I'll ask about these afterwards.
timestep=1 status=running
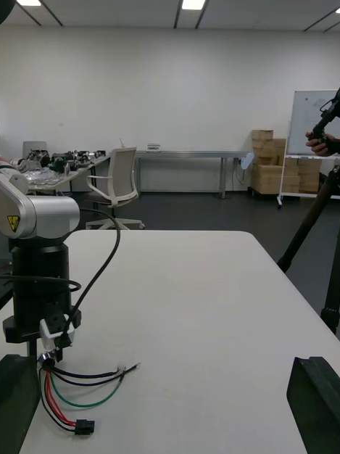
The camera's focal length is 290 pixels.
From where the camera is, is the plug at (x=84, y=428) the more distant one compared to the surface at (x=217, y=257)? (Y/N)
N
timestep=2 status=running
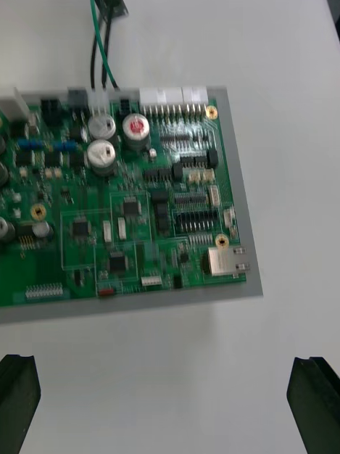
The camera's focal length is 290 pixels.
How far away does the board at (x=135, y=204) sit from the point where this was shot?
Roughly 19.3 cm.
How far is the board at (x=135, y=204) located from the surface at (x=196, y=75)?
Estimated: 28.9 cm.
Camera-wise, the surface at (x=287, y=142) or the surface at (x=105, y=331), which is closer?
Closer: the surface at (x=105, y=331)
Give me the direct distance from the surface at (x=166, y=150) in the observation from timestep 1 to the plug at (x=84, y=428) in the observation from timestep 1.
It comes to 494.1 cm.
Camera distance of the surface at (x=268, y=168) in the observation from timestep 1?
About 476.9 cm from the camera.
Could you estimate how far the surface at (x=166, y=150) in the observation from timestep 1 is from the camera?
Looks like 503.8 cm.
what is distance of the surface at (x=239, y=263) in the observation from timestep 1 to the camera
Somewhere near 90.1 cm.
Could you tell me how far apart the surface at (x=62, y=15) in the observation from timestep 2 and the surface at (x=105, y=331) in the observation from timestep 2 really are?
The distance is about 43.4 cm.
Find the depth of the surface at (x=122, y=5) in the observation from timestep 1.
Close to 386.2 cm.
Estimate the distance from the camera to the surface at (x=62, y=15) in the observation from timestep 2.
The depth is 40.2 cm.
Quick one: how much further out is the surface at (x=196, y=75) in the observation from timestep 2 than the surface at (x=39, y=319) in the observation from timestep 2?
Estimated 22.6 cm.
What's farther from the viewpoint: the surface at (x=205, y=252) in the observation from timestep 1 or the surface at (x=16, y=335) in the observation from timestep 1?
I think the surface at (x=205, y=252) in the observation from timestep 1.
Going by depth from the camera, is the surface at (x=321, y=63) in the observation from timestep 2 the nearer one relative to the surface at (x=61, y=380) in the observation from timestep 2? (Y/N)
N
